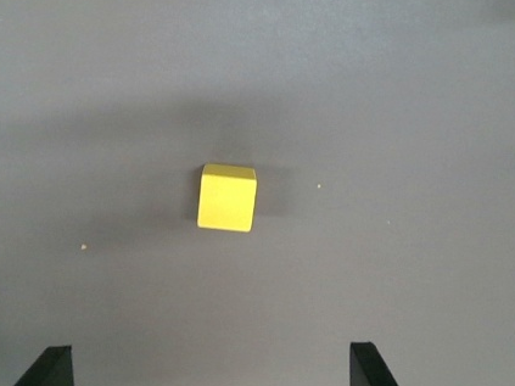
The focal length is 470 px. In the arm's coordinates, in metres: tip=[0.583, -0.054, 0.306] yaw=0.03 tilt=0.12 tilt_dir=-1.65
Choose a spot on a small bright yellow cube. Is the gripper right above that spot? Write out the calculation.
Small bright yellow cube: pixel (228, 191)
Where the gripper would land: (231, 180)
Error right in the picture ~ -0.003 m
Error up in the picture ~ -0.010 m
Picture right, in the arm's axes = (cos(yaw), sin(yaw)) = (cos(0.03), sin(0.03)) = (1.000, 0.030)
Picture up, in the arm's axes = (-sin(yaw), cos(yaw)) = (-0.030, 1.000)
Move = error right * picture right + error up * picture up = -0.003 * (1.000, 0.030) + (-0.010) * (-0.030, 1.000) = (-0.003, -0.010) m
New position = tip + move = (0.583, -0.054) + (-0.003, -0.010) = (0.580, -0.064) m
Distance to move = sqrt((-0.003)**2 + (-0.010)**2) = 0.010 m
Lined up (within 0.02 m)? 0.010 < 0.02, so yes
